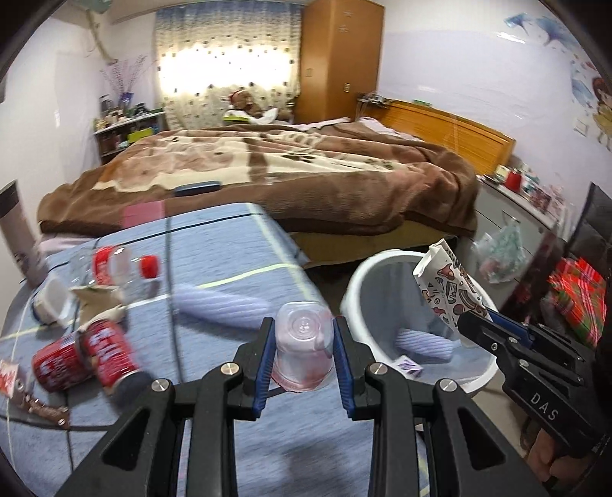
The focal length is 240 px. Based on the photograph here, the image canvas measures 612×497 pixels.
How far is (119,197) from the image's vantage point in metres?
0.553

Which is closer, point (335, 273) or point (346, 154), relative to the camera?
point (335, 273)

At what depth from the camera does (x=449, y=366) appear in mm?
299

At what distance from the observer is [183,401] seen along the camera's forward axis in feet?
0.203

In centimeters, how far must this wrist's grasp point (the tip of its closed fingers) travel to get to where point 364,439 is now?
12.5

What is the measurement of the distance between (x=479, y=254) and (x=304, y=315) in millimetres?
1030

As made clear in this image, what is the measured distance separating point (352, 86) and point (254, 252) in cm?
208.5

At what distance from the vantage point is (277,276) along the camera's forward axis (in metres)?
0.293

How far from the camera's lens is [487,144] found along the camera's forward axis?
896 millimetres

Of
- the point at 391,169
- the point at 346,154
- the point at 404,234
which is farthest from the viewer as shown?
the point at 346,154

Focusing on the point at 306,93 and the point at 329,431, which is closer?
the point at 329,431

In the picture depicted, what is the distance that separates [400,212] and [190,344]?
0.700m

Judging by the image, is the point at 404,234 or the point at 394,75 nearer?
the point at 404,234

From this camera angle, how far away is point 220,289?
272 millimetres

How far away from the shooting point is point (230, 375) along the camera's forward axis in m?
0.073

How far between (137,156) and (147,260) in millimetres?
994

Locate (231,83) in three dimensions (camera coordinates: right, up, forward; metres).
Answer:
(-0.747, 1.897, 1.855)

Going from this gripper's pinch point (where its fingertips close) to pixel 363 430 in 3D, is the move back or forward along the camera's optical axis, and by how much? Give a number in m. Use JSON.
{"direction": "forward", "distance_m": 0.028}

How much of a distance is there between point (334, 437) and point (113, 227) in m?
0.610

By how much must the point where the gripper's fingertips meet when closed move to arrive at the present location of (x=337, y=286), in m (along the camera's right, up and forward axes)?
(0.120, -0.043, 0.682)

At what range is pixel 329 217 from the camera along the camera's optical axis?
63.8 cm

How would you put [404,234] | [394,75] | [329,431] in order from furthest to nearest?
[394,75], [404,234], [329,431]

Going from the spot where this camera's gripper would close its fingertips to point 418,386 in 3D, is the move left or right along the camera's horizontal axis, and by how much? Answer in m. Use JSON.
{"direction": "right", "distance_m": 0.040}

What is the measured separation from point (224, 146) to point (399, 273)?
94.6 centimetres

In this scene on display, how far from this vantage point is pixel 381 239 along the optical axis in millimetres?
743

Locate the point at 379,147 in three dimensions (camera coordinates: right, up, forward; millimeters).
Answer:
(364, 554, 984)

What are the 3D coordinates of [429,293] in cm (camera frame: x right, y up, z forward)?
(9.4, -2.1, 15.6)
